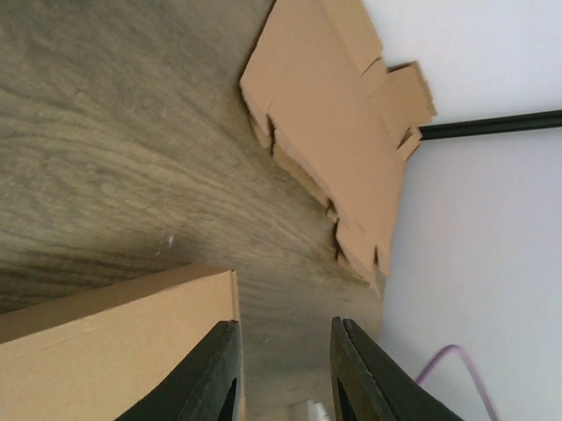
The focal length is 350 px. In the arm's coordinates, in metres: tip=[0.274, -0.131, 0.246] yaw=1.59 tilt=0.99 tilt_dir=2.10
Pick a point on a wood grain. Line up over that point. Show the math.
Wood grain: at (132, 151)
Spot straight below the gripper: (12, 262)
Error right in the image ≈ 0.090 m
Error up in the image ≈ 0.089 m
Image right, in the arm's axes = (cos(yaw), sin(yaw)) = (cos(1.59), sin(1.59)) = (-0.019, 1.000)
Image up, in the arm's axes = (-sin(yaw), cos(yaw)) = (-1.000, -0.019)
Move = error right × image right + error up × image up = 0.090 × (-0.019, 1.000) + 0.089 × (-1.000, -0.019) = (-0.091, 0.088) m
Target = tip + move = (0.274, -0.131) + (-0.091, 0.088) = (0.183, -0.043) m
Distance to move = √((-0.091)² + 0.088²) = 0.127 m
Lined up already (within 0.02 m)? 0.127 ≥ 0.02, so no
